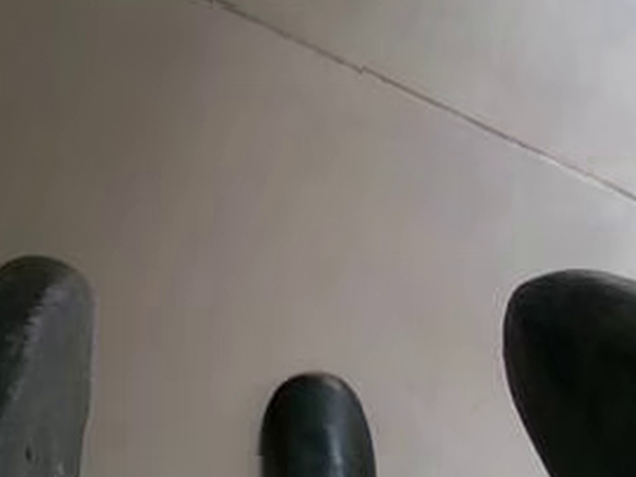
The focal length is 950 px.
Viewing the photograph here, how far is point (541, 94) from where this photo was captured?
648mm

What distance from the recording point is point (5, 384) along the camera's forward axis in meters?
0.069

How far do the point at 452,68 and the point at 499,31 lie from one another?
4.0cm

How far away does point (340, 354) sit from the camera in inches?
25.18

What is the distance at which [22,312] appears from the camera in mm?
80

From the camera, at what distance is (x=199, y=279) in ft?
2.099

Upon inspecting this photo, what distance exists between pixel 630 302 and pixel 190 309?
0.566 metres

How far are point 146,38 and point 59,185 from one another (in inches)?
4.66

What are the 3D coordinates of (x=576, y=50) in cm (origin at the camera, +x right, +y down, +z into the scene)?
(17.0, -12.5, 64.9)

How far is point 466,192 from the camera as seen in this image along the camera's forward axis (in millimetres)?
639

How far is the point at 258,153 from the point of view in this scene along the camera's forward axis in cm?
64.0

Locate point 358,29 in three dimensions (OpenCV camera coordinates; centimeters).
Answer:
(2.6, -14.0, 64.1)

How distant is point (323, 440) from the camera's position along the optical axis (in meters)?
0.622

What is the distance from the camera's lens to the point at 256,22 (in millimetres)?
640

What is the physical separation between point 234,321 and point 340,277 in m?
0.078

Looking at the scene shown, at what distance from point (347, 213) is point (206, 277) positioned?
0.105 metres

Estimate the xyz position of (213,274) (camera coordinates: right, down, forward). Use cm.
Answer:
(-7.2, 2.5, 64.0)
